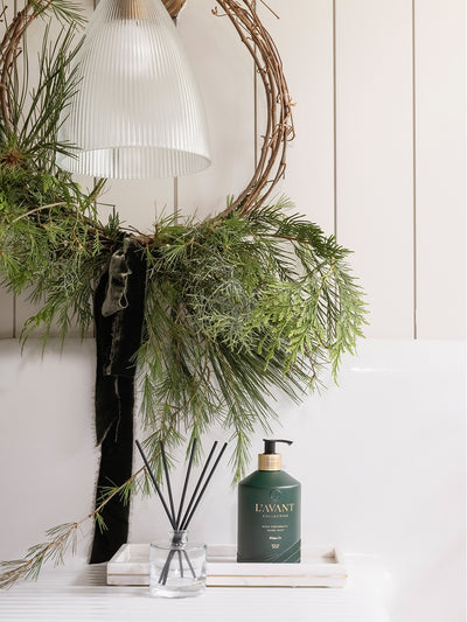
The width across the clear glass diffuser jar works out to seven centimetres.
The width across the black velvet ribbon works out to five centimetres.
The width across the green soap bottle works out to eight centimetres.
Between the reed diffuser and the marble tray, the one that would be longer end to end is the marble tray.
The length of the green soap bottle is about seventeen centimetres.
